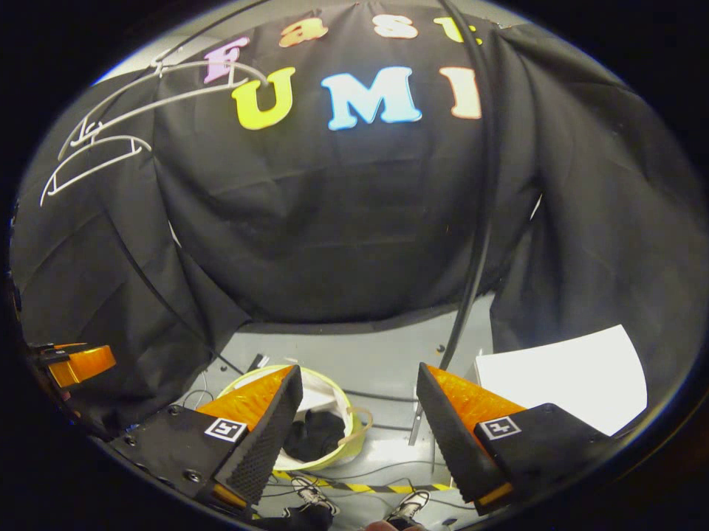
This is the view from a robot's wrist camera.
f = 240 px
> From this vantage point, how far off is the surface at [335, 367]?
It's 99.4 centimeters away.
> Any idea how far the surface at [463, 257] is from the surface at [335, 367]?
They're about 82.8 centimeters apart.
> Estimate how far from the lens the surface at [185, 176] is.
Around 83.1 centimeters.
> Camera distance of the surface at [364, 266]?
102.9 centimeters.
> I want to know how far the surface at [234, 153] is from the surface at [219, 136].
Approximately 13.3 centimeters.
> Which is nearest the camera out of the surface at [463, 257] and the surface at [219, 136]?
The nearer one is the surface at [219, 136].
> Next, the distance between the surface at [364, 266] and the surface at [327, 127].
I get 67.3 centimeters.
